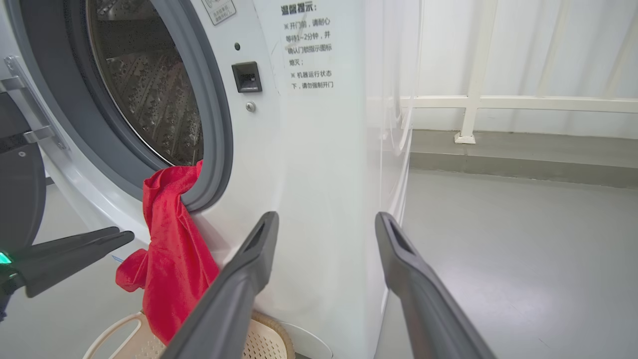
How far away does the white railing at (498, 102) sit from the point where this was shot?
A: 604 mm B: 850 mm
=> B
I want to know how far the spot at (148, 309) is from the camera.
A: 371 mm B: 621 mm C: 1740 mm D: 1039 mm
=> A
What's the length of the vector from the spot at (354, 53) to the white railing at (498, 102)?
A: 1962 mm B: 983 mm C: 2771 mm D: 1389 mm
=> B
